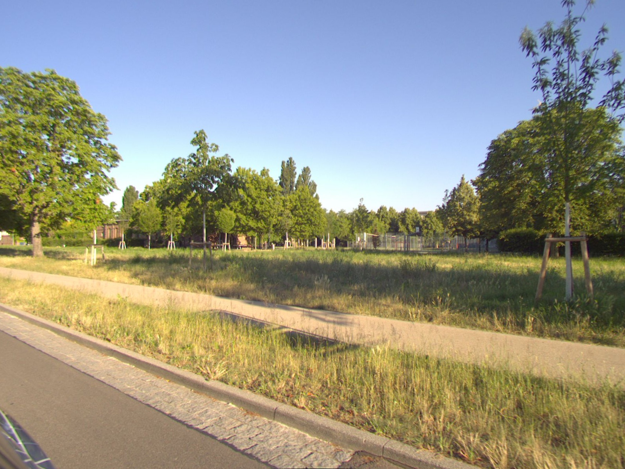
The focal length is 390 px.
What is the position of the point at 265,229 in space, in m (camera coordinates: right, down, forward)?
(-5.83, -0.64, 48.40)

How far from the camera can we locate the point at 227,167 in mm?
14331

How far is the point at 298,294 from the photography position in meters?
9.35

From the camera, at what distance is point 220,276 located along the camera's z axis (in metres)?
14.3

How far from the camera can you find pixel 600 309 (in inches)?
245

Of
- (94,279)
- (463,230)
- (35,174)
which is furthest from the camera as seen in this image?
(463,230)

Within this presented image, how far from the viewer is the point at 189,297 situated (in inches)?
392

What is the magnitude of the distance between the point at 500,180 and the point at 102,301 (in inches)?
1026

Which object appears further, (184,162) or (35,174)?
(35,174)

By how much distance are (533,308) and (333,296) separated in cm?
412

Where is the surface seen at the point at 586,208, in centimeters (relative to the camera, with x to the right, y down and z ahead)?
(2088, -192, 2927)

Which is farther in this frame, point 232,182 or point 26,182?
point 26,182

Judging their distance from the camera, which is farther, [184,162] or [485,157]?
[485,157]

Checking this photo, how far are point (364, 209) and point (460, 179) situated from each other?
13.8 m

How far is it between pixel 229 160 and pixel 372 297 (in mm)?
7940

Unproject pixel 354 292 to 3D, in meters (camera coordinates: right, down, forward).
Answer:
(1.05, 1.42, 9.84)

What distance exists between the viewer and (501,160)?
2822 centimetres

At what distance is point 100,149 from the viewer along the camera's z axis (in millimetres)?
27603

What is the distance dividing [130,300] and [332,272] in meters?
6.80

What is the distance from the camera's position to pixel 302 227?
57.3 metres

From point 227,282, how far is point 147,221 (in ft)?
159

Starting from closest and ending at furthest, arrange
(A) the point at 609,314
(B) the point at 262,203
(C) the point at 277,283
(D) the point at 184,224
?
(A) the point at 609,314 < (C) the point at 277,283 < (B) the point at 262,203 < (D) the point at 184,224

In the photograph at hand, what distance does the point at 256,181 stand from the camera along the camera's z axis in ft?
166
